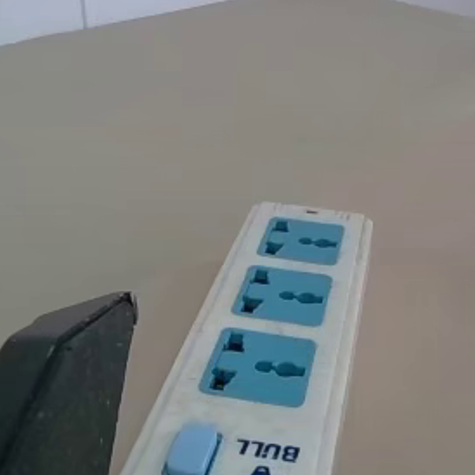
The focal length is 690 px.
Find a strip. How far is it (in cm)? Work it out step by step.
Position in the image: (253, 403)
Edge pixels: (146, 420), (334, 450)
Apparent size = sqrt((334 - 146)^2 + (450 - 420)^2) = 190 px
Actual size: about 5.3 cm
Distance from the camera = focal length * actual size / apparent size = 690 * 5.3 / 190 = 19.2 cm
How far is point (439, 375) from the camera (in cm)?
26.9
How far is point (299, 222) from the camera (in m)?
0.286
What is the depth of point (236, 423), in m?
0.190
